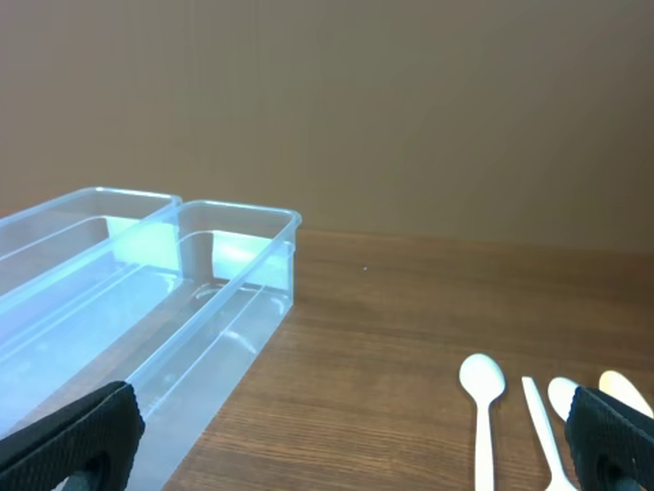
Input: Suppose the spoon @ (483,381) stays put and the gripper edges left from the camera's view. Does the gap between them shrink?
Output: no
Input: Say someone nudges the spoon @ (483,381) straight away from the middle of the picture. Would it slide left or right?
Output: right
